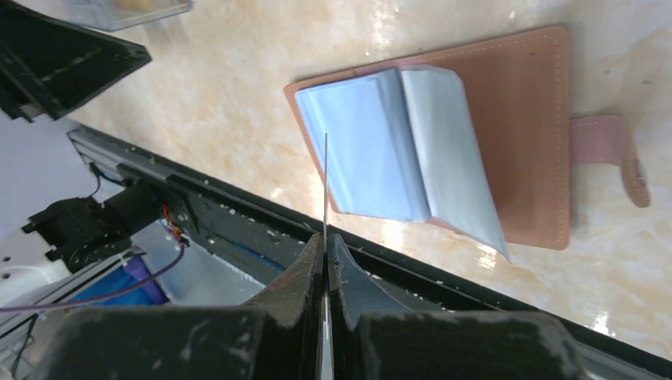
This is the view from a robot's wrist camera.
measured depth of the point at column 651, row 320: 17.1 cm
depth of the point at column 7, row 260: 38.1 cm
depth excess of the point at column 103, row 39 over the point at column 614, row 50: 12.0 cm
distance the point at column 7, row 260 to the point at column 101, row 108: 22.3 cm
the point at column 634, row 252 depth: 15.8 cm
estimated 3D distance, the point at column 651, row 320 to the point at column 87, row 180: 88.7 cm
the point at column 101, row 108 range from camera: 48.1 cm
